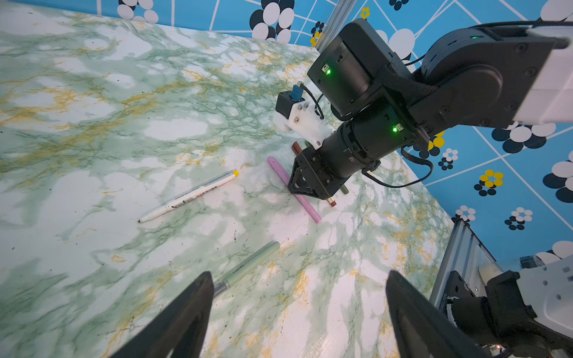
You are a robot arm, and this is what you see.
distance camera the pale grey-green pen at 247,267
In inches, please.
9.7 inches
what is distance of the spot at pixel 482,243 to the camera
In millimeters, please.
575 millimeters
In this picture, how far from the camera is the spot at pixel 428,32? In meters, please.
0.564 meters
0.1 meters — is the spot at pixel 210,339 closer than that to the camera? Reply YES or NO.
NO
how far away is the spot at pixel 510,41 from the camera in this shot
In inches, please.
5.2 inches
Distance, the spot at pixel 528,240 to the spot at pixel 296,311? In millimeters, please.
645 millimeters
